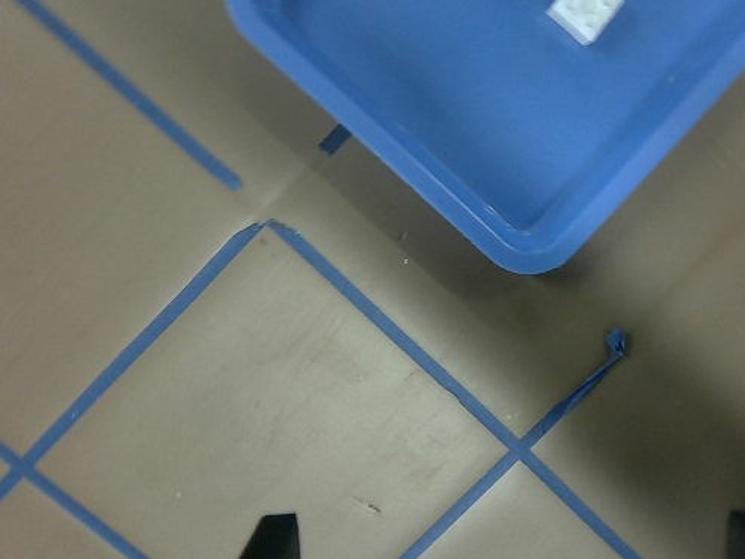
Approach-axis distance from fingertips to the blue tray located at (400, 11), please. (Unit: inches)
11.9
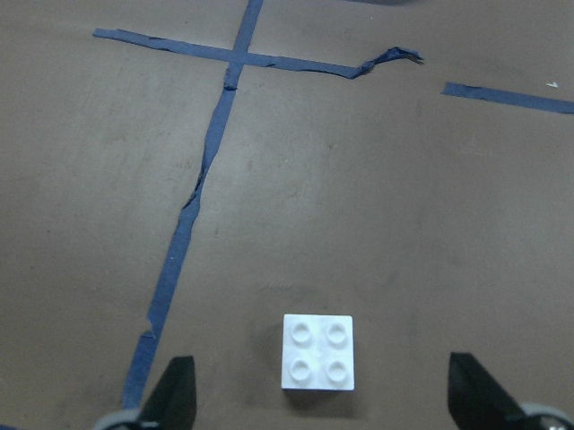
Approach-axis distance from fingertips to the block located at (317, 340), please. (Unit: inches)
1.0
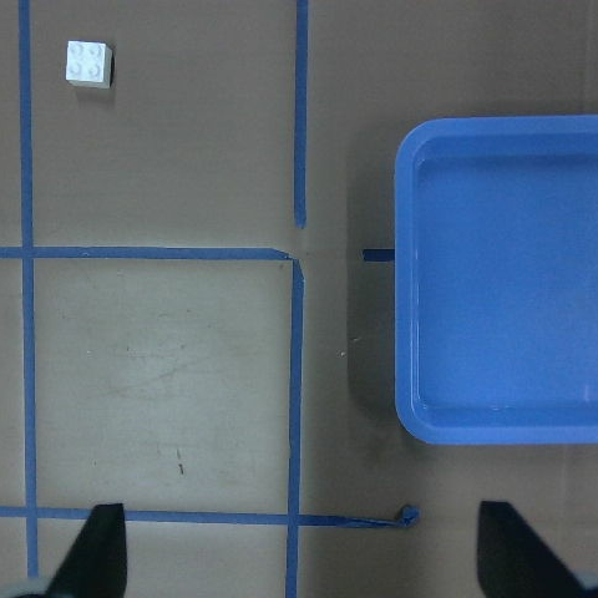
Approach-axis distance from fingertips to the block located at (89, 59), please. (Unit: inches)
13.6
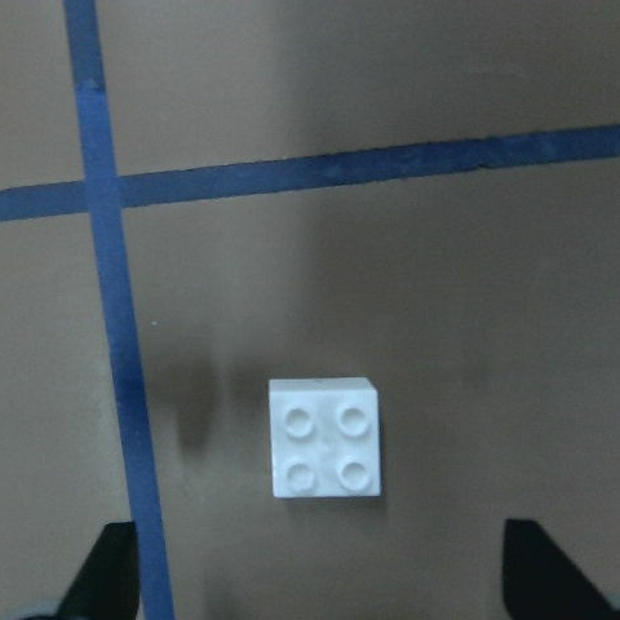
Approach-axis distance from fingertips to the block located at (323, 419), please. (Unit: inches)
0.8
